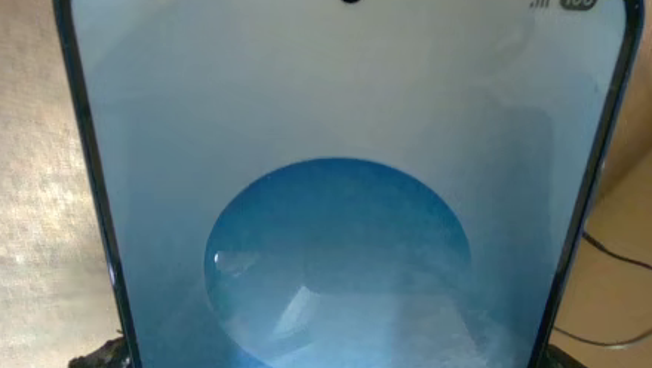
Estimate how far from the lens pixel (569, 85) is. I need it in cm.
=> 6.7
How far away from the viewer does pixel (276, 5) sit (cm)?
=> 6.6
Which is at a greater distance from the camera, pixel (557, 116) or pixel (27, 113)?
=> pixel (27, 113)
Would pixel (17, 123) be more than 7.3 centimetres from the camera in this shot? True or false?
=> true
